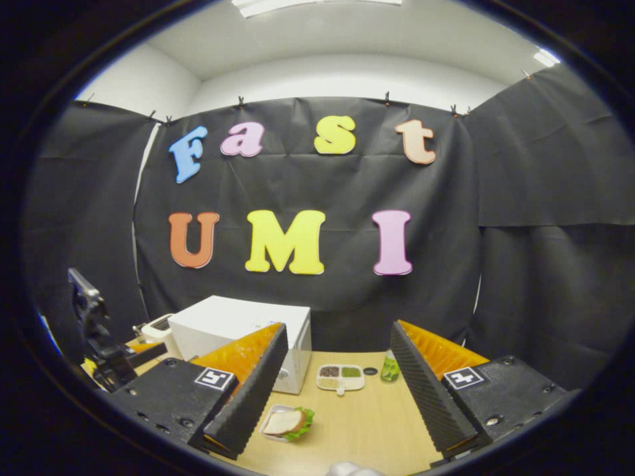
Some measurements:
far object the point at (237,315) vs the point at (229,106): the point at (229,106)
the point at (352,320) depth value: 83.2 cm
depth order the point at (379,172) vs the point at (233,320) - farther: the point at (379,172)
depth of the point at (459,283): 76.9 cm
